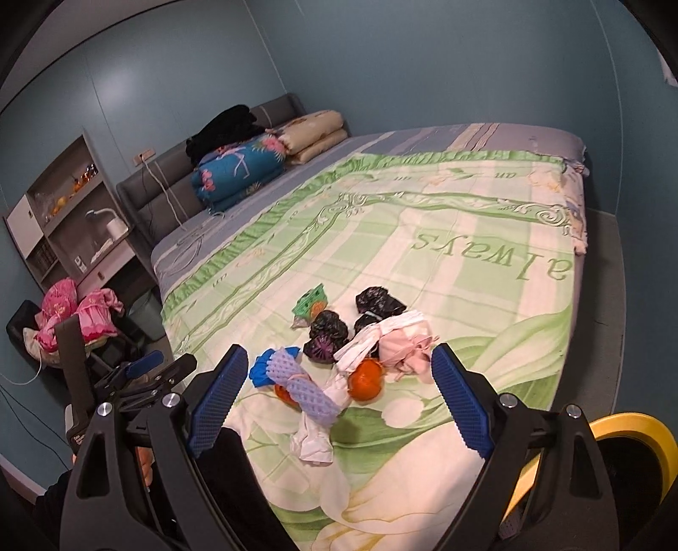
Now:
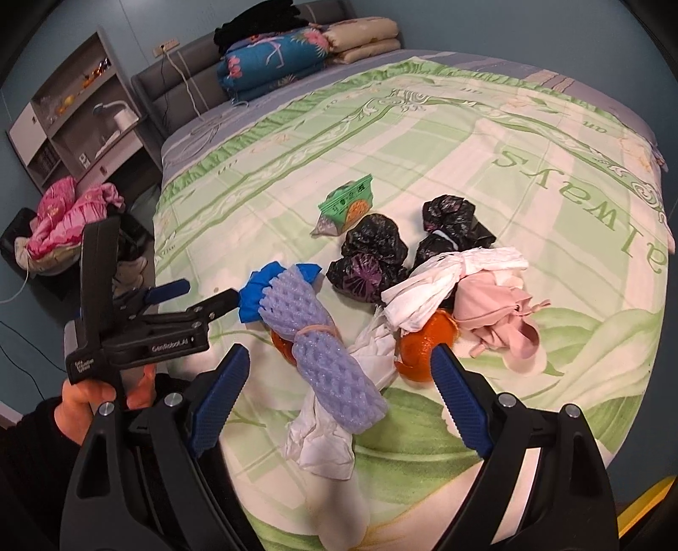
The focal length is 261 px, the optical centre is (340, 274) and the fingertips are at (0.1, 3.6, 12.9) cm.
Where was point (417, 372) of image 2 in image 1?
[361, 394]
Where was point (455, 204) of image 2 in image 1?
[375, 292]
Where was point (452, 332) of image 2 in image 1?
[379, 369]
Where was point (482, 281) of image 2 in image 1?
[392, 336]
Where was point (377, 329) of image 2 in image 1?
[336, 376]
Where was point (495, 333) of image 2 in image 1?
[406, 364]
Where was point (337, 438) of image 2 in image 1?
[321, 438]
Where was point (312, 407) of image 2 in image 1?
[304, 423]
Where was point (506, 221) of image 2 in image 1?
[418, 291]
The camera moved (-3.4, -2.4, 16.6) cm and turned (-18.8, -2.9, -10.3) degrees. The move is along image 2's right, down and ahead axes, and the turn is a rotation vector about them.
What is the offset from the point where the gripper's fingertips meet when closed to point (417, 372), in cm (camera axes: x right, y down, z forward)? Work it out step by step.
Same point in image 1: (361, 394)
Lens distortion: too large to triangulate
Estimated depth ~ 18.1 cm
Right of the camera ~ 5.8 cm
Down from the camera ~ 7.3 cm
From the fingertips = (right, down, depth) - fingertips = (5.8, 7.3, 18.1) - (0.1, 3.6, 12.9) = (5.7, 3.7, 5.2) cm
If I closed now, would that point be between the fingertips? no
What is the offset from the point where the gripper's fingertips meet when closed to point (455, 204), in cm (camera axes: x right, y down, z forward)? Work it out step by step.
Same point in image 1: (375, 292)
Lens distortion: too large to triangulate
Estimated depth ~ 24.5 cm
Right of the camera ~ 11.8 cm
Down from the camera ~ -7.3 cm
From the fingertips = (right, down, depth) - fingertips = (11.8, -7.3, 24.5) - (0.1, 3.6, 12.9) = (11.7, -10.9, 11.6) cm
If I closed now, would that point be between the fingertips? no
